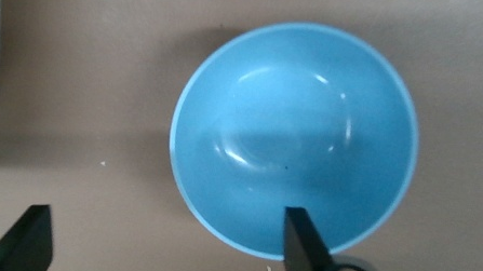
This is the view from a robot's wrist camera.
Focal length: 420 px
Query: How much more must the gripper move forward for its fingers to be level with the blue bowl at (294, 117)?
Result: Something like 10.6 centimetres.
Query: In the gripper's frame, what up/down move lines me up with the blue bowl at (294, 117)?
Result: Move the gripper 2.7 centimetres up.
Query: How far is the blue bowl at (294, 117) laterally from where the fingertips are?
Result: For the blue bowl at (294, 117): 7.5 centimetres right.
